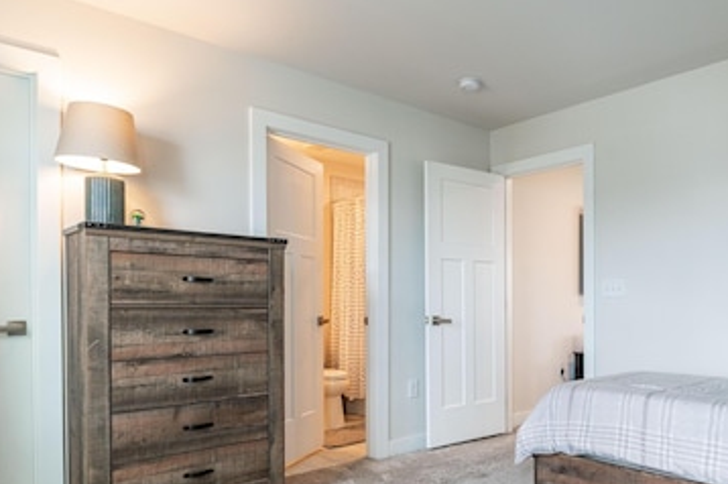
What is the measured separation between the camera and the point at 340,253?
5.33 meters

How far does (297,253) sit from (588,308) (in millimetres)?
1993

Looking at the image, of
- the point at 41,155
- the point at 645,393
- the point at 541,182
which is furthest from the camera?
the point at 541,182

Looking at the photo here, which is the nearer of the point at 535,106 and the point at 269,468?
the point at 269,468

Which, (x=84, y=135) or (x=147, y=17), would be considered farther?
(x=147, y=17)

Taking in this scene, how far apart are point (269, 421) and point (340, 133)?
188 cm

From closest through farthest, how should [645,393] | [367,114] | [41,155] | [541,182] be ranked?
1. [645,393]
2. [41,155]
3. [367,114]
4. [541,182]

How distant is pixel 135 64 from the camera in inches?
120

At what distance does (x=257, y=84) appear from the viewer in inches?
136

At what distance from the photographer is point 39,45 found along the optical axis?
2844mm

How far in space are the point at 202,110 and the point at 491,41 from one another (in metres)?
1.57

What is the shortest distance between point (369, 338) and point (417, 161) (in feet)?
4.35

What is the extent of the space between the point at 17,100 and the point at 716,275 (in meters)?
3.67

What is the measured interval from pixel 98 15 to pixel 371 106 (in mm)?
1580

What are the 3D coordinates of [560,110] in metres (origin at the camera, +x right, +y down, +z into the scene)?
(1.45, -0.94, 4.05)

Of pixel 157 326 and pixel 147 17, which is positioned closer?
pixel 157 326

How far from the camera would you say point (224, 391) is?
103 inches

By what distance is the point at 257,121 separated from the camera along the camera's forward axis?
340 centimetres

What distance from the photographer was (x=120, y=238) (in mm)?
2464

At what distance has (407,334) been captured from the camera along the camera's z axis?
12.7 feet

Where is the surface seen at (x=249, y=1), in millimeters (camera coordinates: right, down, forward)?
(-488, -1070, 2831)

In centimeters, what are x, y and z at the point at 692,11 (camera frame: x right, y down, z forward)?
(158, -110, 263)

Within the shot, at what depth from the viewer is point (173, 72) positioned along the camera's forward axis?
125 inches
